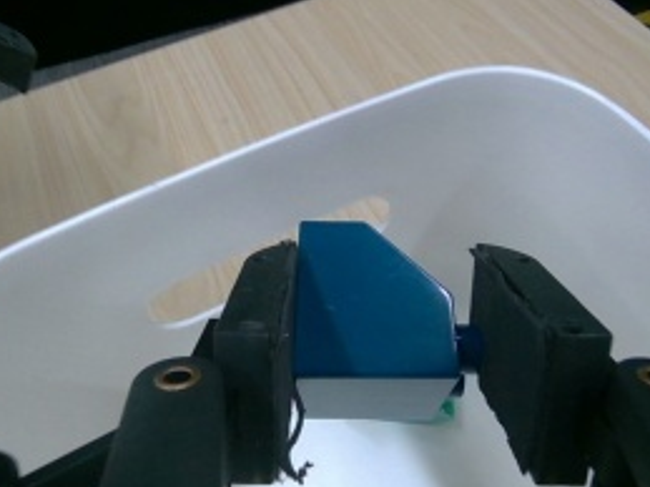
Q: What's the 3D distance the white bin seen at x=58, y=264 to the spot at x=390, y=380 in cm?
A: 8.4 cm
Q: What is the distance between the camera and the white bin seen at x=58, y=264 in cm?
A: 12.9 cm
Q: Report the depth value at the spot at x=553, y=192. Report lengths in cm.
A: 16.3 cm
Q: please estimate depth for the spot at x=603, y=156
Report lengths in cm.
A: 14.3 cm
